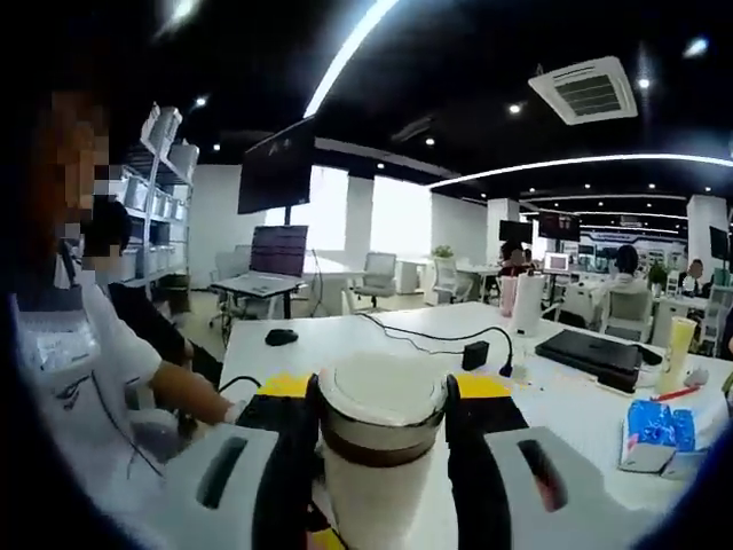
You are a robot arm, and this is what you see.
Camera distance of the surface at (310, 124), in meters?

0.793 m

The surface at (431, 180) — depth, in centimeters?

555.5 cm

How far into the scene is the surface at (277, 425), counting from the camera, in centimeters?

6.2 cm

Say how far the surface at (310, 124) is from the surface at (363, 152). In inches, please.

148.2 in

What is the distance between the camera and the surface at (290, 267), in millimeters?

983 mm

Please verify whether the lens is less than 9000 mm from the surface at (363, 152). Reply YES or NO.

YES

